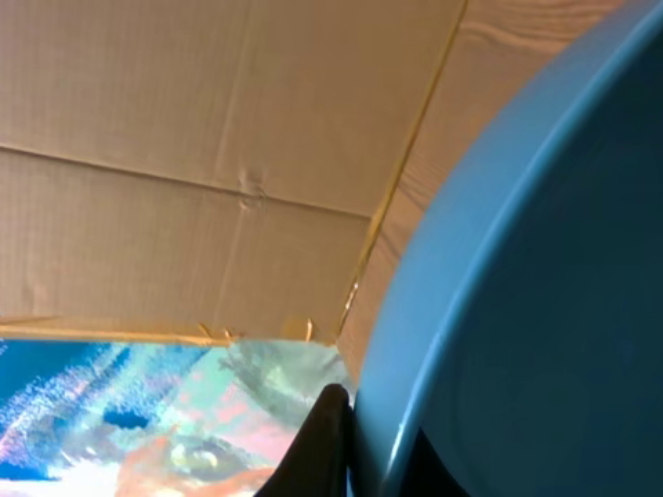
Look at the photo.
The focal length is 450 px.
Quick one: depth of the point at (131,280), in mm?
549 mm

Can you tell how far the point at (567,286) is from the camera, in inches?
4.4 in

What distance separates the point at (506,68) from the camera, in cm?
42.4 cm

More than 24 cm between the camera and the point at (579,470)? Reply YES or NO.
NO

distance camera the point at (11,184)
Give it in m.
0.466 m

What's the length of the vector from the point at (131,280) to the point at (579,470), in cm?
52.3 cm

